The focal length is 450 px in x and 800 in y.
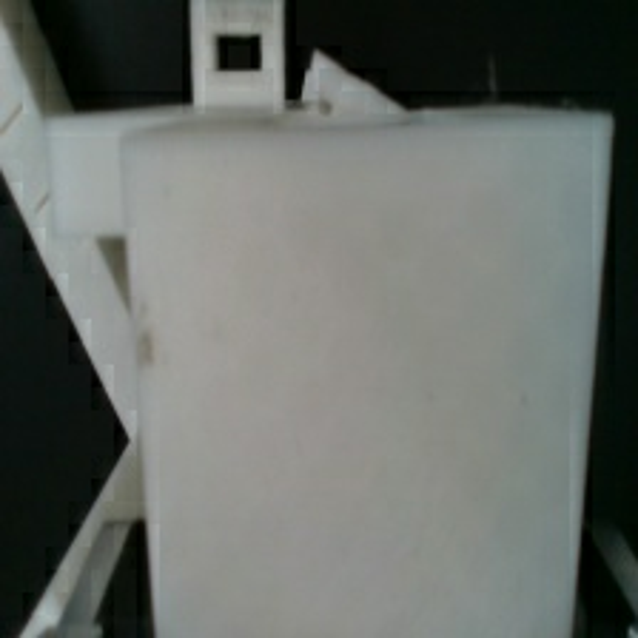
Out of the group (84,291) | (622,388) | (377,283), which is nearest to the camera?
(377,283)

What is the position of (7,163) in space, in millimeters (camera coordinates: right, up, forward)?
(-125, 33, 177)

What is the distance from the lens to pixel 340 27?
204mm

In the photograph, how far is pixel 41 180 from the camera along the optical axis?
181 mm

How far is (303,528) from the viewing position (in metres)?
0.069

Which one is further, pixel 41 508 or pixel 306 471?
pixel 41 508

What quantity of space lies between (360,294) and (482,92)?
177mm

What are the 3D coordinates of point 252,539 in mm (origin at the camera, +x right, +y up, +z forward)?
(-11, -19, 69)

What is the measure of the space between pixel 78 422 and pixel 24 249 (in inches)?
2.02

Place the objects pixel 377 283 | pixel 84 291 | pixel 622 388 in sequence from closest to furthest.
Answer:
pixel 377 283, pixel 84 291, pixel 622 388

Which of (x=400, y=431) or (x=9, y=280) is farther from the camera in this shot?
(x=9, y=280)

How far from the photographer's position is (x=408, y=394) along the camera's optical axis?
0.218 ft

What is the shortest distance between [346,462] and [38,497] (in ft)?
0.712

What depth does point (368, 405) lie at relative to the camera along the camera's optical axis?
0.218 ft

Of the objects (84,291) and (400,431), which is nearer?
(400,431)

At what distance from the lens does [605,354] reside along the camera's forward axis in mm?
243

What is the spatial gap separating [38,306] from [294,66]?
133 mm

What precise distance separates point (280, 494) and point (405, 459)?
0.019 metres

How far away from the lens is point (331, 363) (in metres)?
0.065

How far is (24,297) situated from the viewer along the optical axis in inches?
8.15

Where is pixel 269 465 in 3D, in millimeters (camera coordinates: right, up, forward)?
(-8, -13, 67)

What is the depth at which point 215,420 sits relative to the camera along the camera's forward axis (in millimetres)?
66

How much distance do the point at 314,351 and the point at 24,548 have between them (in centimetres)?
23.0
